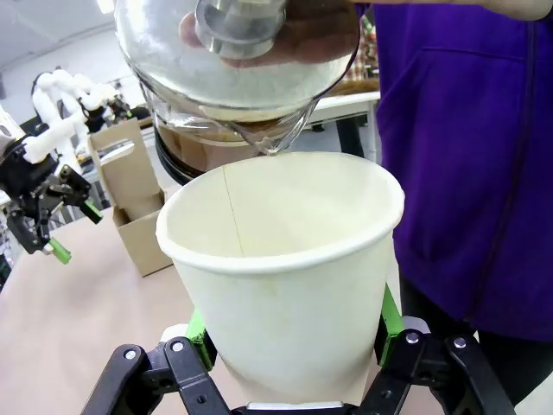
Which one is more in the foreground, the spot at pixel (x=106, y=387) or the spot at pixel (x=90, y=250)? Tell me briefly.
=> Looks like the spot at pixel (x=106, y=387).
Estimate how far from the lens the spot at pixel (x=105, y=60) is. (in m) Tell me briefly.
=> 4.31 m.
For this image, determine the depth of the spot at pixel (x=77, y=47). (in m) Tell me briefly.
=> The camera is 4.03 m from the spot at pixel (x=77, y=47).
